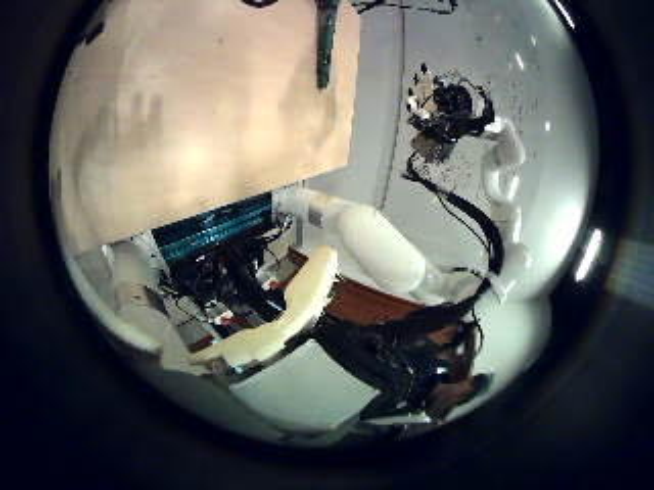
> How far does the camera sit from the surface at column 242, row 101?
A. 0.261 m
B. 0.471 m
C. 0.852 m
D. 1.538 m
A
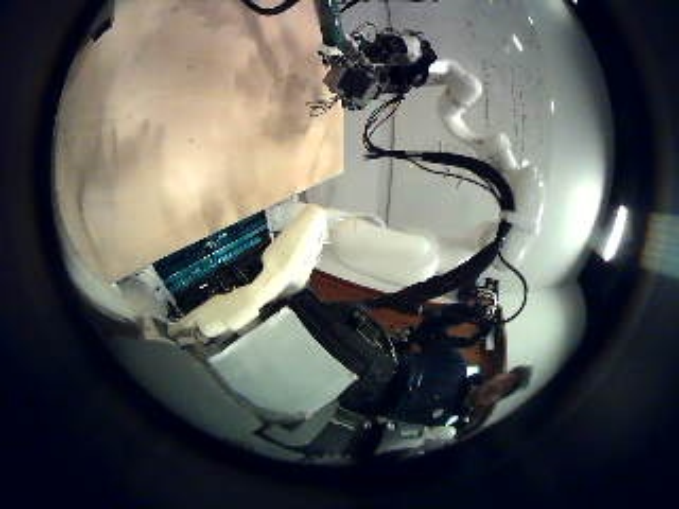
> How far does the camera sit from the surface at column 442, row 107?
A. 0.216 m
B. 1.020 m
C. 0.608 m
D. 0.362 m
D
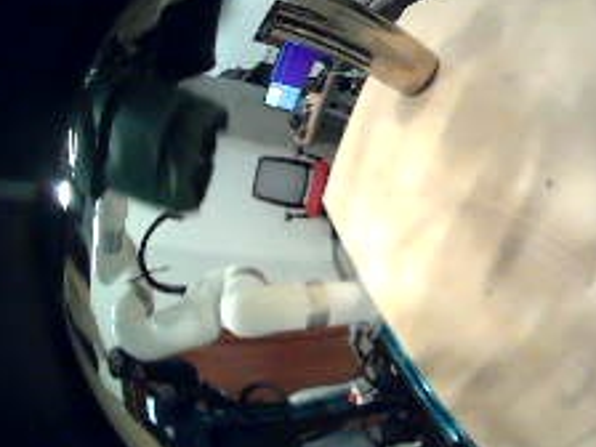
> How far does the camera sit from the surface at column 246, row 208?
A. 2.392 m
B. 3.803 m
A
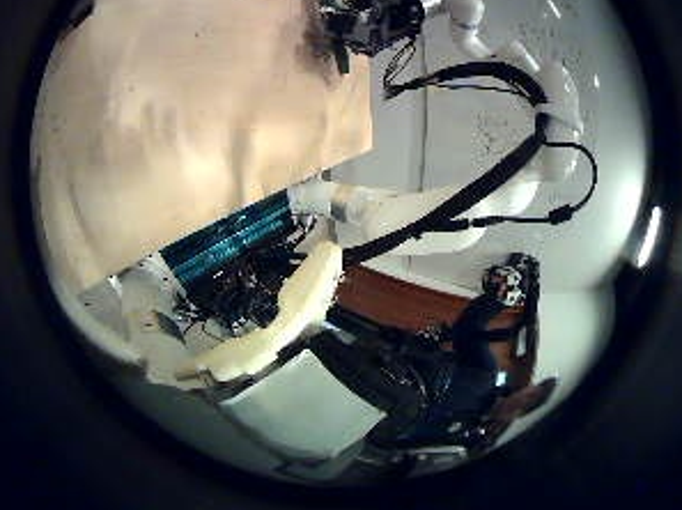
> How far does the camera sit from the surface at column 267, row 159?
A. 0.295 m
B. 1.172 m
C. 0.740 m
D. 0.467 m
A
